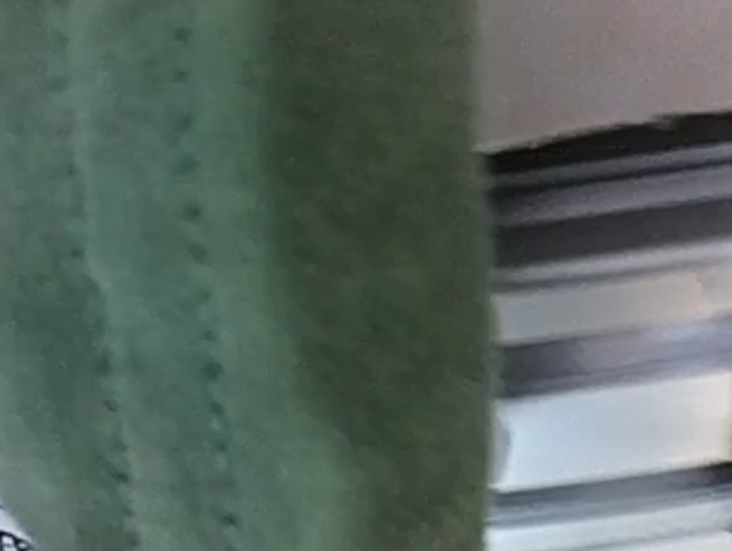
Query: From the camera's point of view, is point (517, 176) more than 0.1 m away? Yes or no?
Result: No.
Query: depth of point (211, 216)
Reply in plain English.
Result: Point (211, 216) sits about 0.076 m away.
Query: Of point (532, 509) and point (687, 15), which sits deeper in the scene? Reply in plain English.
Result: Point (532, 509) is more distant.
